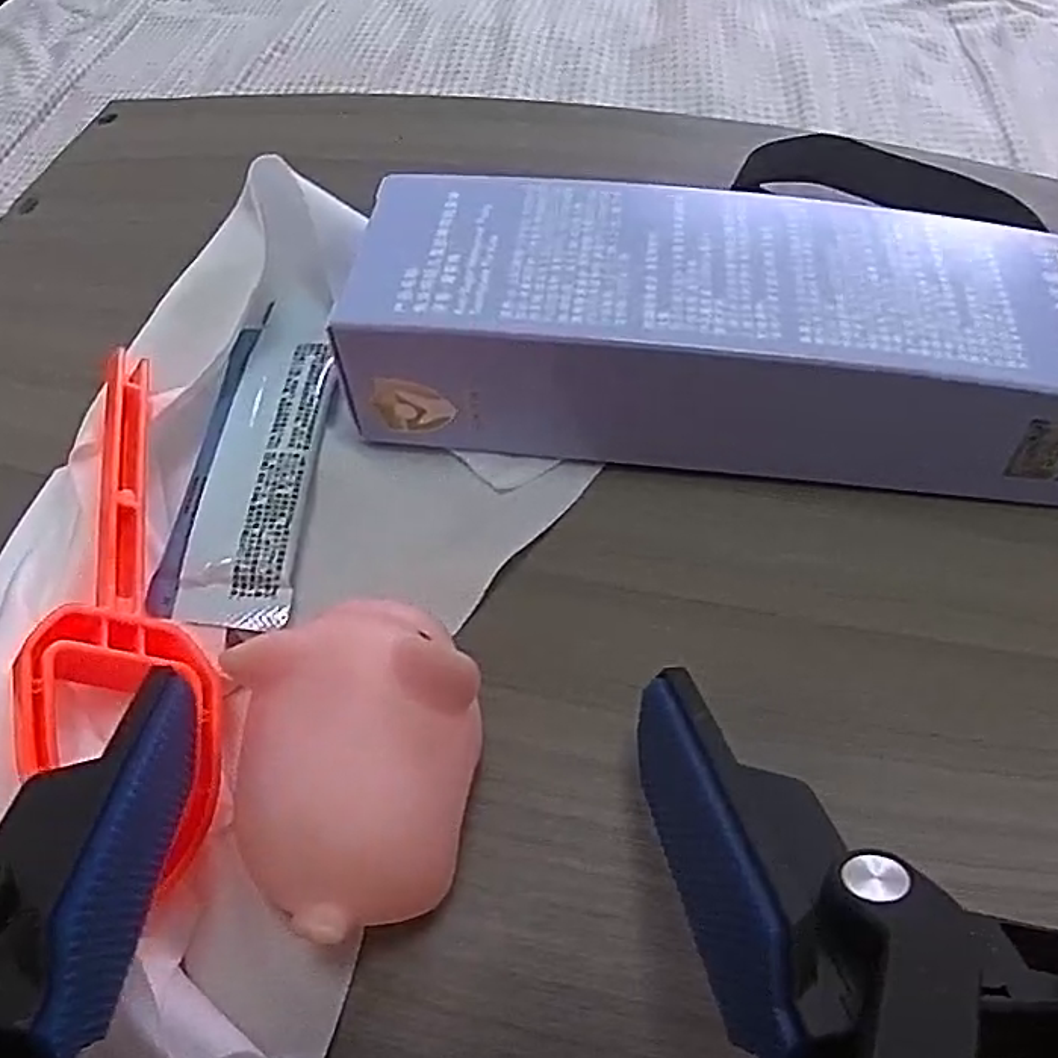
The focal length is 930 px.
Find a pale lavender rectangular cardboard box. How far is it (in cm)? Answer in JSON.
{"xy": [530, 317], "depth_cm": 14.7}
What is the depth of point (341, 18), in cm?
51.7
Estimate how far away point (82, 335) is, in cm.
21.6
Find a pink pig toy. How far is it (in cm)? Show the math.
Location: (362, 733)
Endpoints: (235, 779), (476, 763)
Size in pixels = sqrt((476 - 235)**2 + (779 - 763)**2) = 242 px
Real size ~ 3.3 cm
Distance from the camera = focal length * real size / size in pixels = 930 * 3.3 / 242 = 12.7 cm
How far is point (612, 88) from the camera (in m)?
0.422
